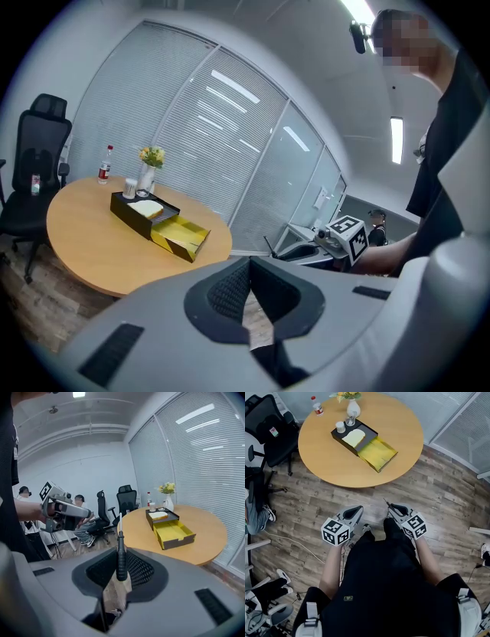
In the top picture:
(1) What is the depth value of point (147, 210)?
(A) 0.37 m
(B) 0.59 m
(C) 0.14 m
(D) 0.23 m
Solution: A
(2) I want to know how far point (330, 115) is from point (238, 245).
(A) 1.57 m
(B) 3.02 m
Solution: B
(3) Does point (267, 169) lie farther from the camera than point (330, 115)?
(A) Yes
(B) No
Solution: B
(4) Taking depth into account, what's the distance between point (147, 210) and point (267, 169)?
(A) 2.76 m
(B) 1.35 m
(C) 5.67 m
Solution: B
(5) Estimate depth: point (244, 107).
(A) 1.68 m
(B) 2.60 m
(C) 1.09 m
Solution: C
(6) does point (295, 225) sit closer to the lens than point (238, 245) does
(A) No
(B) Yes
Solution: A
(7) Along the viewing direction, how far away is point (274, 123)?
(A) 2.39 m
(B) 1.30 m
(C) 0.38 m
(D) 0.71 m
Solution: B
